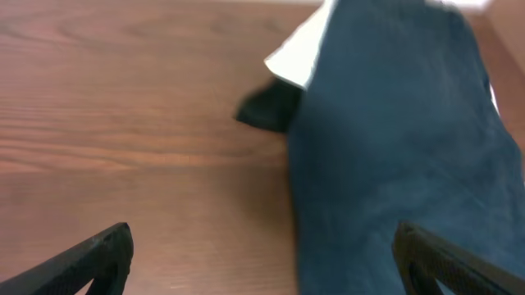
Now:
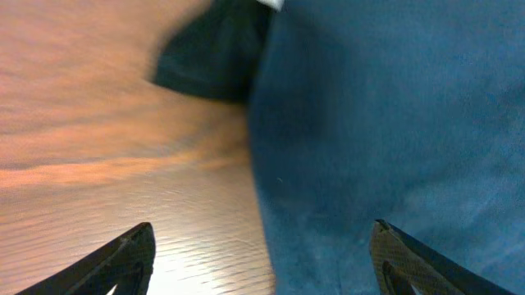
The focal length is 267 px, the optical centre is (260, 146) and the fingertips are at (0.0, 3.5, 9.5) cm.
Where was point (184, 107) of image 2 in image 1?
[250, 132]
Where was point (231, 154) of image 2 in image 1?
[275, 161]
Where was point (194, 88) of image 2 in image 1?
[256, 123]
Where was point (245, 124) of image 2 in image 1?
[285, 146]
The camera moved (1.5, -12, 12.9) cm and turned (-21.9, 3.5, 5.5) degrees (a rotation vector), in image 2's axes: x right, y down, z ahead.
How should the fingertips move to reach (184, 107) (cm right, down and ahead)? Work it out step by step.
In image 1: (250, 132)
Lens distortion: small
With the camera's turn undone = (250, 132) rotated by (21.9, -3.5, -5.5) degrees = (225, 24)
Disparity in y = 24 − 107 = -83 px
Pixels from centre = 24 − 146 = -122 px
Depth = (focal length × move down − pixels from centre × move ahead) / disparity = (267 × (-12) − (-122) × 12.9) / (-83) = (-3204 − (-1573.8)) / (-83) = -1630.2 / (-83) = 19.6 cm
Right of the camera = (x − centre x) × depth / focal length = (184 − 260) × 19.6 / 267 = -5.6 cm
Down from the camera = (y − centre y) × depth / focal length = (107 − 146) × 19.6 / 267 = -2.9 cm
From the fingertips = (right, down, depth) − fingertips = (-5.6, -2.9, 19.6) − (0.0, 3.5, 9.5) = (-5.6, -6.4, 10.1) cm
Between the fingers? no
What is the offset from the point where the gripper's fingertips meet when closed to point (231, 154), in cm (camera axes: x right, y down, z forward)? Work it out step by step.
In image 1: (275, 161)
Lens distortion: small
With the camera's turn undone = (275, 161) rotated by (21.9, -3.5, -5.5) degrees = (255, 55)
Disparity in y = 55 − 154 = -99 px
Pixels from centre = 55 − 146 = -91 px
Depth = (focal length × move down − pixels from centre × move ahead) / disparity = (267 × (-12) − (-91) × 12.9) / (-99) = (-3204 − (-1173.9)) / (-99) = -2030.1 / (-99) = 20.5 cm
Right of the camera = (x − centre x) × depth / focal length = (231 − 260) × 20.5 / 267 = -2.2 cm
Down from the camera = (y − centre y) × depth / focal length = (154 − 146) × 20.5 / 267 = 0.6 cm
From the fingertips = (right, down, depth) − fingertips = (-2.2, 0.6, 20.5) − (0.0, 3.5, 9.5) = (-2.2, -2.9, 11.0) cm
Between the fingers? no
